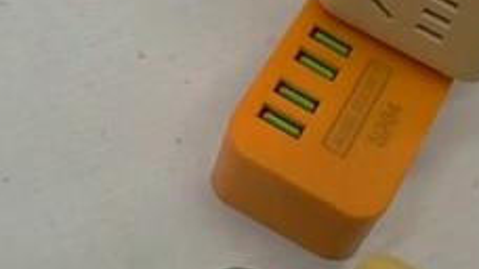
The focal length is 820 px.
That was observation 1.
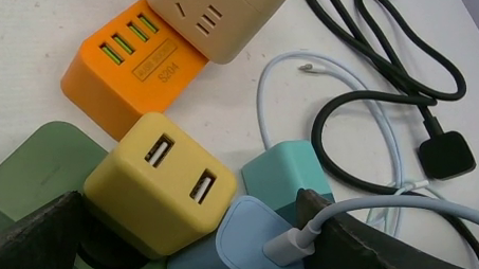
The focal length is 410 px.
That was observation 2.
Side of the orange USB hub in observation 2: left.
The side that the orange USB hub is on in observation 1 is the right.
